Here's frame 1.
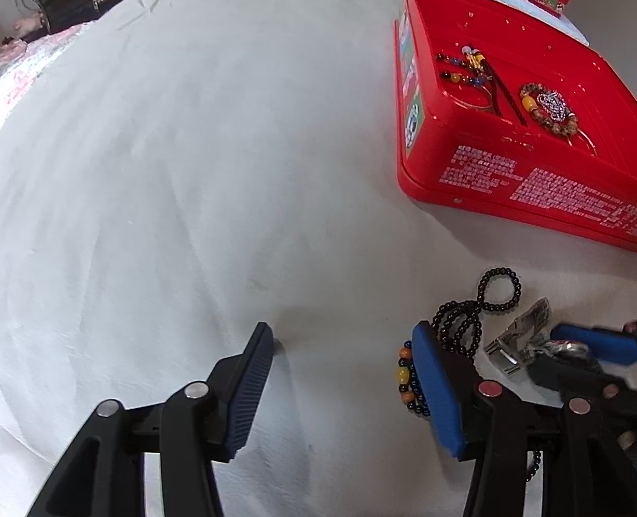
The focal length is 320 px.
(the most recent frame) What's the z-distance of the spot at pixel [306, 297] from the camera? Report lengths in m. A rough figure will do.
0.14
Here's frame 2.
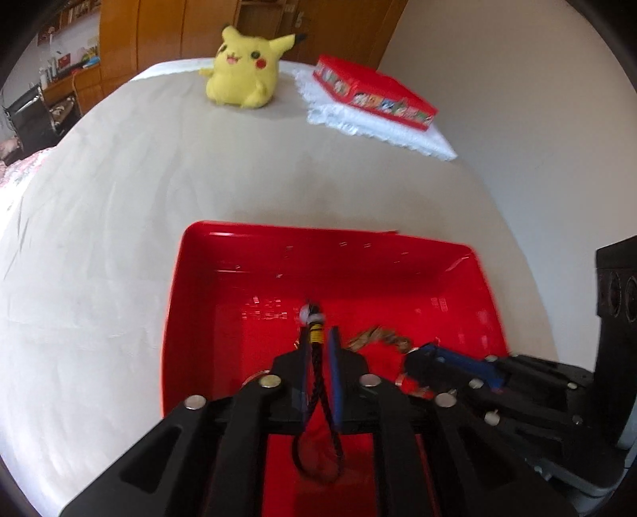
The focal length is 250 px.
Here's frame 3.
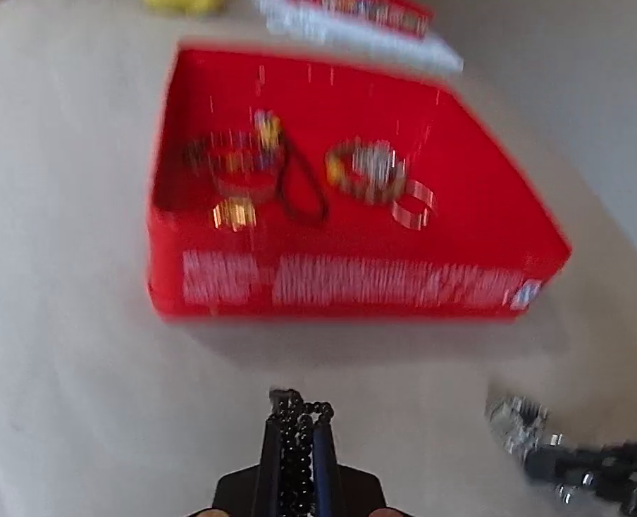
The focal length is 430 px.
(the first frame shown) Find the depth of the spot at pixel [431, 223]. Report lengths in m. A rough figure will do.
0.16
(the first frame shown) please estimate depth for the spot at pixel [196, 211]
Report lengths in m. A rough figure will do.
0.15
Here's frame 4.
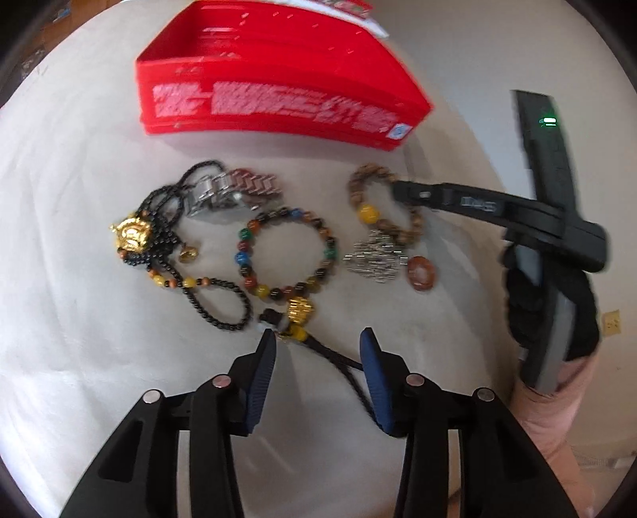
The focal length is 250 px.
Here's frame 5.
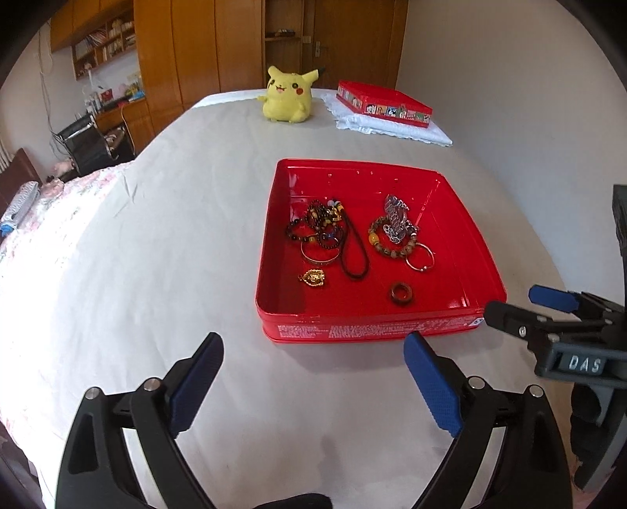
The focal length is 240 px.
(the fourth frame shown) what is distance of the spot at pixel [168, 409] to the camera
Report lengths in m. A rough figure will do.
0.06
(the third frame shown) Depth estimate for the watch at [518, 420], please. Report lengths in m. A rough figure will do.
0.21
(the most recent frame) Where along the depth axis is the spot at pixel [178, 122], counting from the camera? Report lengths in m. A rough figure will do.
0.59
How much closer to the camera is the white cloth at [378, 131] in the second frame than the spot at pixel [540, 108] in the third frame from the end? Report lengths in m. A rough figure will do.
0.85
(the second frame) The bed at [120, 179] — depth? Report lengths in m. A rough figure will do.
0.21
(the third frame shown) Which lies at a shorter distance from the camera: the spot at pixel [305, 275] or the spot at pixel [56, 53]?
spot at pixel [305, 275]
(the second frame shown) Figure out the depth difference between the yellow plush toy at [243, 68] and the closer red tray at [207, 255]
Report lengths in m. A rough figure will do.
0.10
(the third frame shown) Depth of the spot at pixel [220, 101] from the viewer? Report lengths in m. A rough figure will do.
0.36
